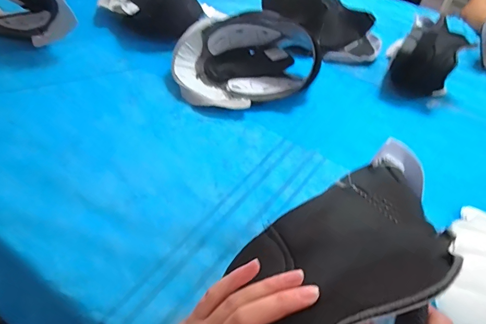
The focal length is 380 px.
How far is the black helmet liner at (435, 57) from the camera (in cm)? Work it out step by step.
Edges: (446, 16), (395, 92)
True span ≈ 18.1 cm
Span in the image = √((446 - 395)² + (92 - 16)²) = 92 px
Depth = focal length · true span / span in the image = 380 · 18.1 / 92 = 74.8 cm
